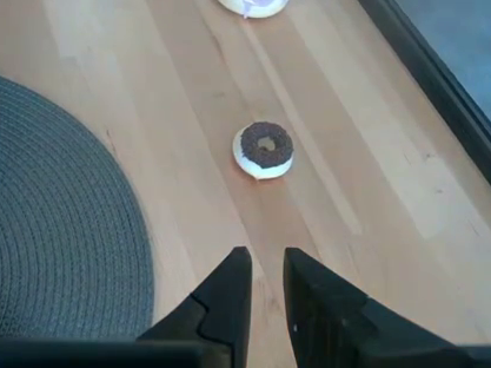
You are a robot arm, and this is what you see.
(1) how far is the hand from the small brown mini donut at (264, 148) at the finger tips
Solution: 0.211 m.
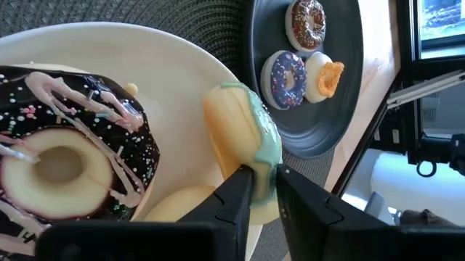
(2) how far is the hand from the chocolate donut at (65, 156) at the finger tips
Solution: 0.079 m.
